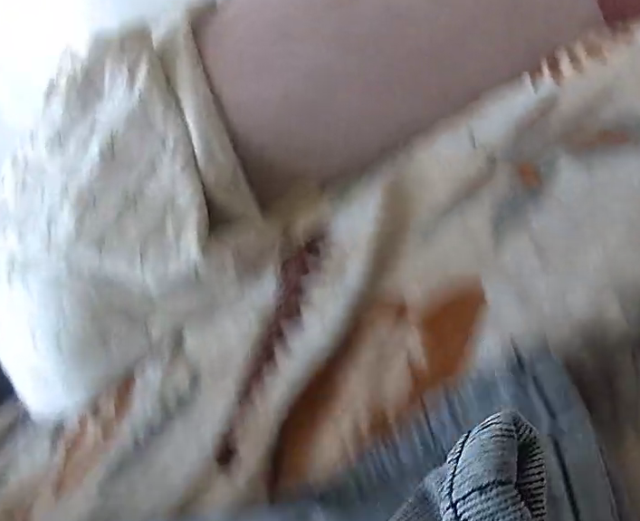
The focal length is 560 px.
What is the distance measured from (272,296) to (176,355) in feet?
0.39

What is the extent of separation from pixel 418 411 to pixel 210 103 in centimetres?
36.7

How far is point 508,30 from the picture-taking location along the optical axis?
1.402ft

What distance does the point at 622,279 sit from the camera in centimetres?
22.4

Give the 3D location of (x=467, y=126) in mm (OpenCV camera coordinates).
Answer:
(111, -111, 431)

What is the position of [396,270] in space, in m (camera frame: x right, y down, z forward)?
(0.047, 0.006, 0.344)

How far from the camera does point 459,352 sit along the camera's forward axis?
260mm

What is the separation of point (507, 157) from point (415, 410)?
0.20 metres

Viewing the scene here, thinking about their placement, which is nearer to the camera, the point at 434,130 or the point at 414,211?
the point at 414,211

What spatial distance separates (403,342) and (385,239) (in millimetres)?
99

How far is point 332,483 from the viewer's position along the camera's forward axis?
25.0cm

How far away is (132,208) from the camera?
0.49 m

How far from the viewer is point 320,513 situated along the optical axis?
0.23 meters

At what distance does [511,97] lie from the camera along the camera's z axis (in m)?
0.42

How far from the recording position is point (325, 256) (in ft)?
1.37

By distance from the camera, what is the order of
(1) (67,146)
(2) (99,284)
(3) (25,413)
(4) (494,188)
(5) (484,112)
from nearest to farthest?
(4) (494,188)
(5) (484,112)
(2) (99,284)
(1) (67,146)
(3) (25,413)

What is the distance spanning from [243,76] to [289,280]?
20.4 cm

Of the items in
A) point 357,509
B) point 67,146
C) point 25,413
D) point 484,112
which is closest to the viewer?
point 357,509

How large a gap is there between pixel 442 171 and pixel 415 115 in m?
0.09

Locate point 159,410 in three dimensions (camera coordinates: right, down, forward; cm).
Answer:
(-13.7, 11.5, 43.9)

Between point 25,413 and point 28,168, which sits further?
point 25,413

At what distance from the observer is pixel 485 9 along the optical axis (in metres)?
0.43
